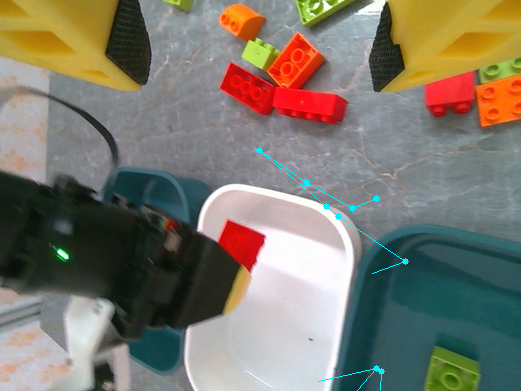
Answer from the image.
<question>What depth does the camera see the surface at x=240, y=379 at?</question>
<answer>364 millimeters</answer>
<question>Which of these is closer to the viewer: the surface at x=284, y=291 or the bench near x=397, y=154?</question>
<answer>The bench near x=397, y=154</answer>
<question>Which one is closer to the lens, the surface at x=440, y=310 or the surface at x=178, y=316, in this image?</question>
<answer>The surface at x=178, y=316</answer>
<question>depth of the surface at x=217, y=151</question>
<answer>397 millimeters</answer>
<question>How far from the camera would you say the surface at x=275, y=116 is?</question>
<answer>349 millimeters</answer>
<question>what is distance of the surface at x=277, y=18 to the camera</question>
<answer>342 millimeters</answer>
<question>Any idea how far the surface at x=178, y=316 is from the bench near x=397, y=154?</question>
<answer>223 millimeters</answer>
